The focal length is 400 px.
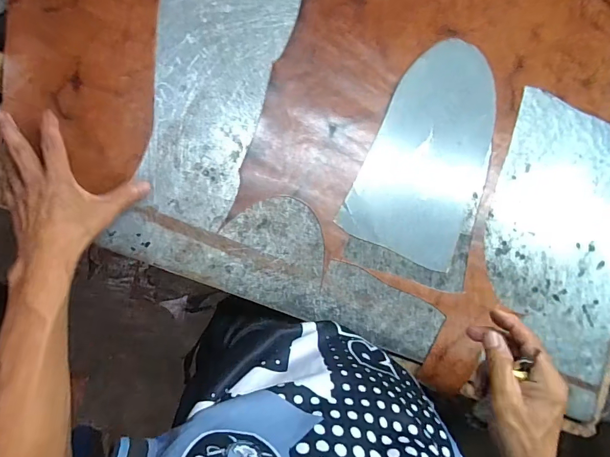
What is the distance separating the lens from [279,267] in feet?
1.63

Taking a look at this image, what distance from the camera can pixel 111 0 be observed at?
460mm

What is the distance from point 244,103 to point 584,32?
49.6 cm

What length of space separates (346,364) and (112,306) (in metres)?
1.17

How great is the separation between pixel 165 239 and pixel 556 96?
570 mm

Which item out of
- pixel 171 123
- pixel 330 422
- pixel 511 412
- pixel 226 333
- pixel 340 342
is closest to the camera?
pixel 330 422

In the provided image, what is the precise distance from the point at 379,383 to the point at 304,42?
0.41 metres

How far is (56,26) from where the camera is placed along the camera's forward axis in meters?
0.45

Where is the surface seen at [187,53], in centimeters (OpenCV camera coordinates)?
(-14.4, -21.3, 48.2)

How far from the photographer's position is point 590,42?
1.860ft

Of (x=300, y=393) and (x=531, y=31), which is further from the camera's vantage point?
(x=531, y=31)

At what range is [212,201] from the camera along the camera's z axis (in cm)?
48.6

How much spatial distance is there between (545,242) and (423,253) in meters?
0.18

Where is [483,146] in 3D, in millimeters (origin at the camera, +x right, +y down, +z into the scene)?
(244, -112, 543)

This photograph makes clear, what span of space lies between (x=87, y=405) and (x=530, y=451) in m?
1.37

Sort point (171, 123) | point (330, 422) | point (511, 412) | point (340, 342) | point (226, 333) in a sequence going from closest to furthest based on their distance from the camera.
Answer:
point (330, 422) → point (511, 412) → point (340, 342) → point (171, 123) → point (226, 333)

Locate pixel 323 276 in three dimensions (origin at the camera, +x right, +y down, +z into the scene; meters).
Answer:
(0.023, 0.061, 0.505)

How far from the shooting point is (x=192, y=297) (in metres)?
1.35

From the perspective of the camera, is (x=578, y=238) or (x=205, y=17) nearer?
(x=205, y=17)

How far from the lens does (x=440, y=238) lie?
534 mm

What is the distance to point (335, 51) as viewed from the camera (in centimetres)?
50.9

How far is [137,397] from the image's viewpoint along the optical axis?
4.321 feet

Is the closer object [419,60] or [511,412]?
[511,412]
